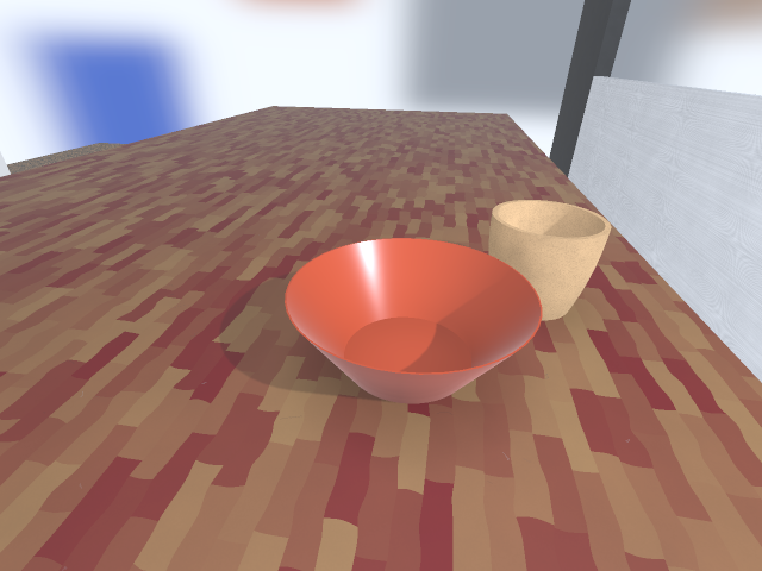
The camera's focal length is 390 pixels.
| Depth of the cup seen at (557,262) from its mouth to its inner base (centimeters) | 7.2 |
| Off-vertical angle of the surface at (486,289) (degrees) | 31 |
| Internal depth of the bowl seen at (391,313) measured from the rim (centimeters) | 5.3 |
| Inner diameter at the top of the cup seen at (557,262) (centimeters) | 7.8 |
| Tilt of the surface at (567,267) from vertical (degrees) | 5 |
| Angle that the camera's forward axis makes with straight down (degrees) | 60 |
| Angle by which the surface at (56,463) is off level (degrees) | 0 |
